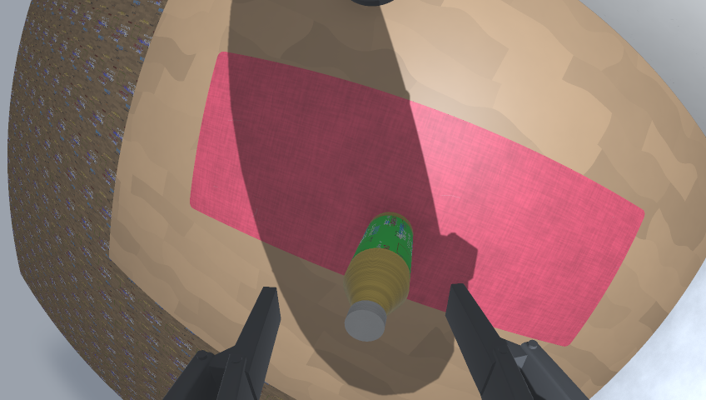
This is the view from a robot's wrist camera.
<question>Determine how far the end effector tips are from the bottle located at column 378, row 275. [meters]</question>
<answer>~0.084 m</answer>
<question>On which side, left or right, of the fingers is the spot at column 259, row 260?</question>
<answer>left</answer>
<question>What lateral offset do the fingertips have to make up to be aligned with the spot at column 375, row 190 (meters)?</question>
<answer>right by 0.027 m</answer>
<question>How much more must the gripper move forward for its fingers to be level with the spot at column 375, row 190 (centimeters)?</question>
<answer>~23.3 cm</answer>
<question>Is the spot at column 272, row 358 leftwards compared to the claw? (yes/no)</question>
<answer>yes</answer>
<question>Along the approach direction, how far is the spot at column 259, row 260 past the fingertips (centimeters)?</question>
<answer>~26.9 cm</answer>
